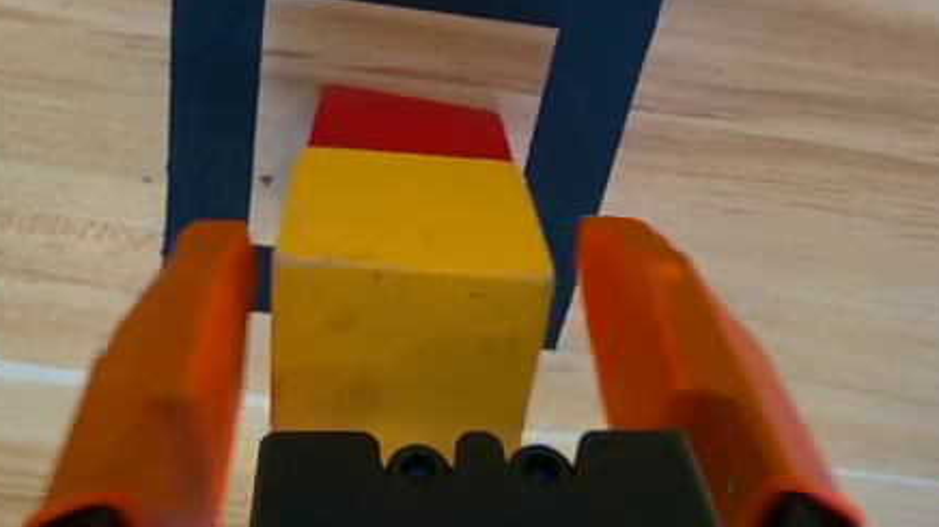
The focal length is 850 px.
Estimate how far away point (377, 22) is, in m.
0.180
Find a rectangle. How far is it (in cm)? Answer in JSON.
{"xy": [216, 57], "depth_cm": 18.4}
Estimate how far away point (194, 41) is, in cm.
18.3
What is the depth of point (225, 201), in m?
0.201
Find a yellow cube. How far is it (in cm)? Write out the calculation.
Location: (401, 291)
Edge pixels: (274, 296), (546, 316)
Size in pixels = √((546 - 274)² + (316 - 296)²) = 273 px
Actual size ≈ 3.8 cm
Depth = focal length · actual size / size in pixels = 850 · 3.8 / 273 = 11.8 cm
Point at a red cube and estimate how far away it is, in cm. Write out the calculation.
Location: (410, 125)
Edge pixels: (315, 114), (504, 134)
Size in pixels = √((504 - 315)² + (134 - 114)²) = 190 px
Actual size ≈ 4.1 cm
Depth = focal length · actual size / size in pixels = 850 · 4.1 / 190 = 18.3 cm
